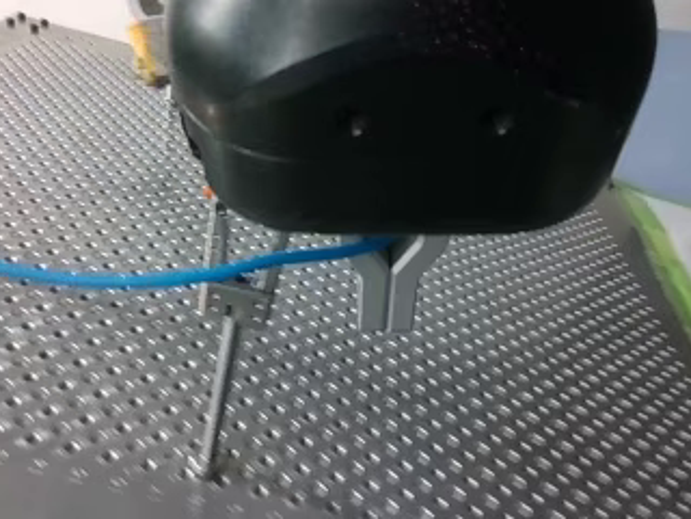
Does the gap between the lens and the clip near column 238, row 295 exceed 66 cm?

no

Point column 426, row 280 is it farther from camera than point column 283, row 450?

yes

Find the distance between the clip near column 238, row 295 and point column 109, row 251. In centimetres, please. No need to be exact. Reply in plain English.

Looks like 22 cm.

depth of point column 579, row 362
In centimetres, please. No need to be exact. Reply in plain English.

The camera is 52 cm from point column 579, row 362.

